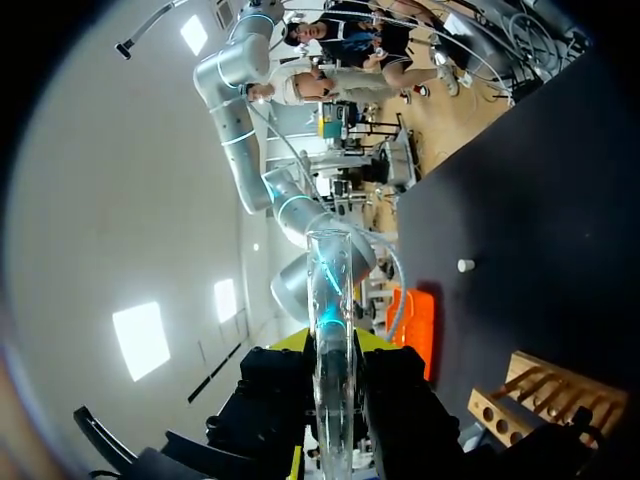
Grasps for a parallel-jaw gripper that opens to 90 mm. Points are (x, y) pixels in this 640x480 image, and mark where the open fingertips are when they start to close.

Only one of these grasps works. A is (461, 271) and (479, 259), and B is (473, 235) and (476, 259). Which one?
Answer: A

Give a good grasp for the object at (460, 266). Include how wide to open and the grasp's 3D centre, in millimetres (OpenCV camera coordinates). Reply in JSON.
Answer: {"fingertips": [[468, 253], [470, 276]], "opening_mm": 42, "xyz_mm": [247, 26, 320]}

